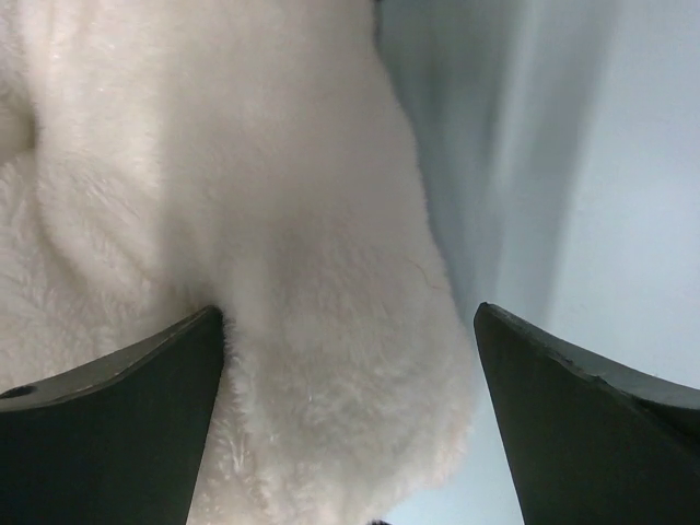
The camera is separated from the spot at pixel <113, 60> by 0.132 meters.
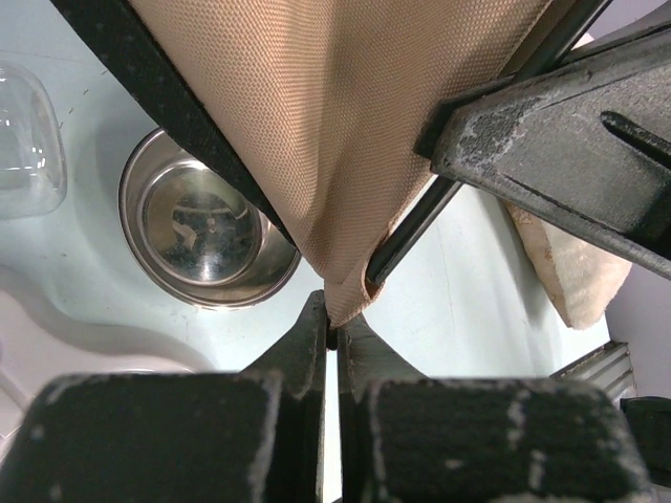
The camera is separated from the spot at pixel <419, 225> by 0.098 meters.
